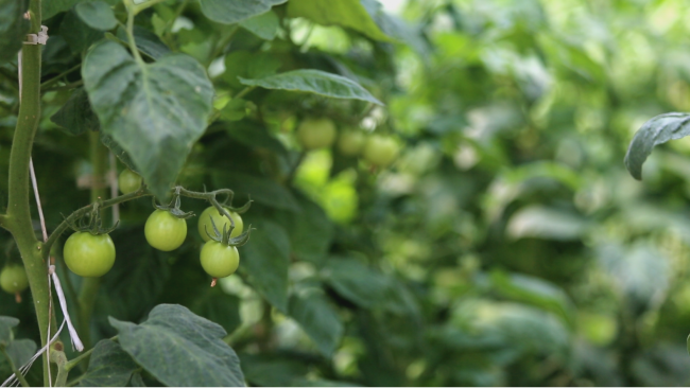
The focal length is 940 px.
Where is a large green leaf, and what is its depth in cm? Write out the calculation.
Pixel: (149, 108)
Edge pixels: (104, 41), (184, 161)
Span in the image = sqrt((184 - 104)^2 + (161 - 41)^2) = 144 px
Actual span ≈ 7.6 cm
Depth = focal length * actual span / span in the image = 940 * 7.6 / 144 = 49.6 cm
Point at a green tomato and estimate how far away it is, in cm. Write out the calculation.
Pixel: (89, 254)
Edge pixels: (63, 250), (114, 258)
Span in the image = sqrt((114 - 63)^2 + (258 - 250)^2) = 52 px
Actual span ≈ 3.1 cm
Depth = focal length * actual span / span in the image = 940 * 3.1 / 52 = 56.0 cm
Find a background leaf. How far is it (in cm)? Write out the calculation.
Pixel: (314, 84)
Edge pixels: (240, 77), (382, 103)
Span in the image = sqrt((382 - 240)^2 + (103 - 77)^2) = 144 px
Actual span ≈ 9.4 cm
Depth = focal length * actual span / span in the image = 940 * 9.4 / 144 = 61.4 cm
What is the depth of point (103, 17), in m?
0.540
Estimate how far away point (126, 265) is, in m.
0.747
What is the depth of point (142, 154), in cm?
48.0
